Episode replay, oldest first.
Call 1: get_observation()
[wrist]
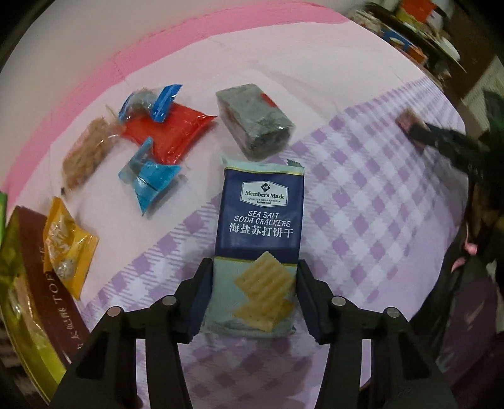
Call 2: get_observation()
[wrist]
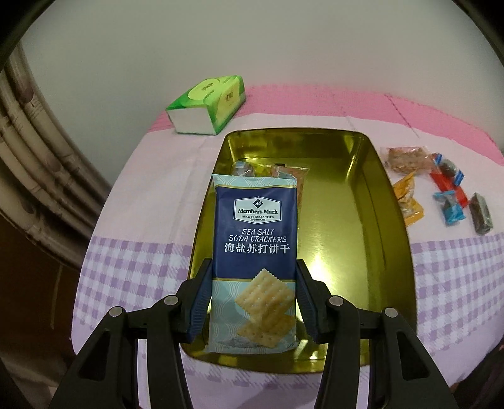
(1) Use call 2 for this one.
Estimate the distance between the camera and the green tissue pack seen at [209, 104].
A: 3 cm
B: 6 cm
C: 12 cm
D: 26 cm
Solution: D
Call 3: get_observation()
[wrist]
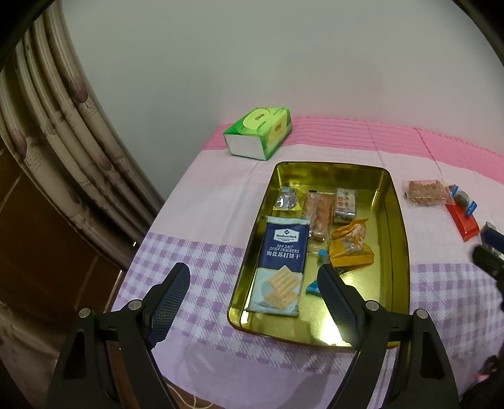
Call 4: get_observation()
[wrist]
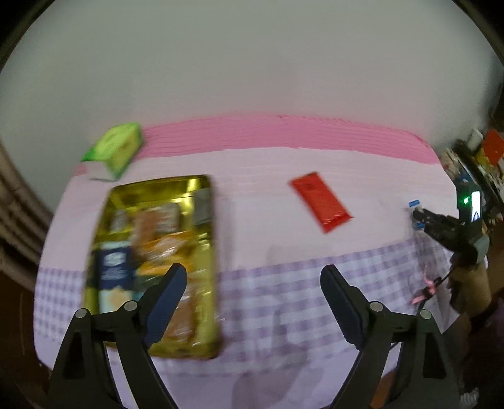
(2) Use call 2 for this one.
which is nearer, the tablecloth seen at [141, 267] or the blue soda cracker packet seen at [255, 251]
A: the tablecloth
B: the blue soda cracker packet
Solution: B
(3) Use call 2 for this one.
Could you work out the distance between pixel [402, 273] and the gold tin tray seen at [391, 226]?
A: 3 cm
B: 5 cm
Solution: B
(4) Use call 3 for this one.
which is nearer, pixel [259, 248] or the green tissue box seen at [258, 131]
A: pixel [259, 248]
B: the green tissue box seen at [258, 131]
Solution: A
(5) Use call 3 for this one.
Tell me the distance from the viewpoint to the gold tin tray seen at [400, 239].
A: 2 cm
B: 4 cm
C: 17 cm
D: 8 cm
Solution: C
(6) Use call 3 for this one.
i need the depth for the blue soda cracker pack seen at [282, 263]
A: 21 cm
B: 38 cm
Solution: A
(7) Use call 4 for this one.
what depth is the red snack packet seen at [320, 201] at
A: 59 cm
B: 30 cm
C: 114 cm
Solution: B
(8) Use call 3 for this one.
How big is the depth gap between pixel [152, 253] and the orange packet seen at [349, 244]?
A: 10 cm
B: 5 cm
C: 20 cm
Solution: A
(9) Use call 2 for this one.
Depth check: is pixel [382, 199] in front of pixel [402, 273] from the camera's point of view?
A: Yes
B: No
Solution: B
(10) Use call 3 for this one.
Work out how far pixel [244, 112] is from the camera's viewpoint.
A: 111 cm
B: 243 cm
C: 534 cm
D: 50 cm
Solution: D
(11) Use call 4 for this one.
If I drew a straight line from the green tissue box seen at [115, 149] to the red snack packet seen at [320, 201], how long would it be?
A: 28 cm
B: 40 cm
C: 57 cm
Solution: B
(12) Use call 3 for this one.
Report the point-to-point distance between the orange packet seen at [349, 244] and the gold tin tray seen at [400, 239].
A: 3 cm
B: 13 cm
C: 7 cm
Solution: C
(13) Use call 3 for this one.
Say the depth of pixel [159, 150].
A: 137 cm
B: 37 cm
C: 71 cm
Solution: C
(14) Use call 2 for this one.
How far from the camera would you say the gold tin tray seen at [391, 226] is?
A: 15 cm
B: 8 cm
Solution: A
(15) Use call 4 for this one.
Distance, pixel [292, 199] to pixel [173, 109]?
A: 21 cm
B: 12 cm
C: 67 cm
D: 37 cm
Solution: D
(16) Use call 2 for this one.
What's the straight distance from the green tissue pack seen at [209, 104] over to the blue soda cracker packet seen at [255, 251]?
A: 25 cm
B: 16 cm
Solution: A
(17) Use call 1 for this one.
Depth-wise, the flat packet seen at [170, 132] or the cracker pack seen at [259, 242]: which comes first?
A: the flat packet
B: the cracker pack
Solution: B
